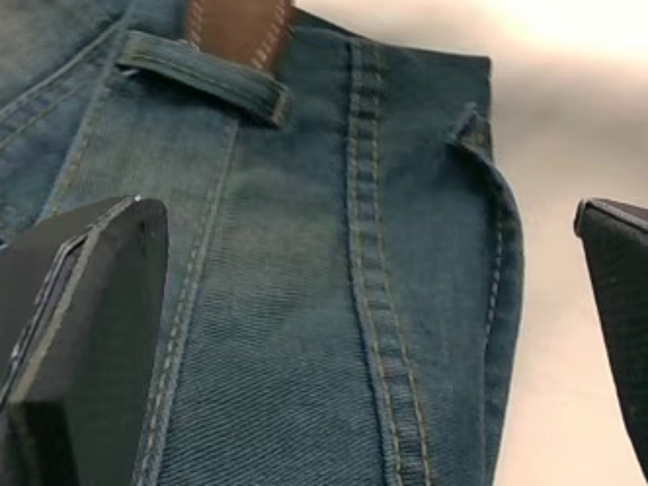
Depth reading at the point at 606,297? No need to be exact. 9cm
Give me the depth of the point at 428,293. No need to be exact. 22cm
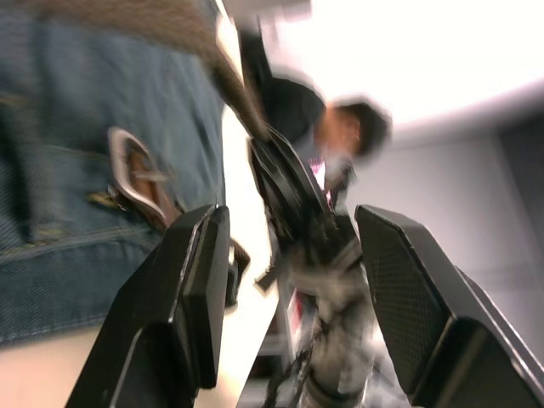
Depth reading at the point at 401,317? No need to be exact. 7cm
Give me the depth of the point at 124,133. No need to be exact. 20cm
